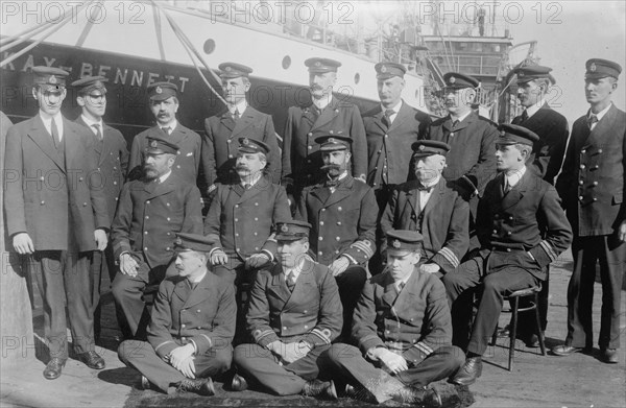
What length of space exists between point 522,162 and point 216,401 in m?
2.82

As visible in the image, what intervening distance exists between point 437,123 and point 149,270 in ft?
8.86

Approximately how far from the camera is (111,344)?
5.27 metres

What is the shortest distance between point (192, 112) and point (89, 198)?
209 inches

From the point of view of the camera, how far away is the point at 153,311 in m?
4.37

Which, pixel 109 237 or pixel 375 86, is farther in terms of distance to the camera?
pixel 375 86

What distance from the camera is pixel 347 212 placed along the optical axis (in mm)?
4996

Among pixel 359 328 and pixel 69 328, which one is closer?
pixel 359 328

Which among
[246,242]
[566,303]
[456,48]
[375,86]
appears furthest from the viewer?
[456,48]

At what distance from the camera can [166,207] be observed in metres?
4.95

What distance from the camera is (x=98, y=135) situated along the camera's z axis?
5375 millimetres

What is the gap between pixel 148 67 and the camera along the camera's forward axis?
920 centimetres

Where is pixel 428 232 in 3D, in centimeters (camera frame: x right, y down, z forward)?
(89, 22, 484)

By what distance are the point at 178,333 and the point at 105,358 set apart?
0.94 m

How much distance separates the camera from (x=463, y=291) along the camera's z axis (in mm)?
4633

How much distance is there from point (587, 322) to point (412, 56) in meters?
17.7

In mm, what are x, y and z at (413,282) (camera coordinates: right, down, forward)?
(685, 533, 4258)

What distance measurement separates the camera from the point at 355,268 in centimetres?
478

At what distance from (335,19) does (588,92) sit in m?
10.6

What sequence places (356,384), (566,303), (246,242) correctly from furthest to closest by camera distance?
(566,303), (246,242), (356,384)

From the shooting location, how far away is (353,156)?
5555 mm

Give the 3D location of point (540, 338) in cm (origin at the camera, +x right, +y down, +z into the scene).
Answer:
(178, 105, 489)

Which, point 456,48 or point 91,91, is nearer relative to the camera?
point 91,91
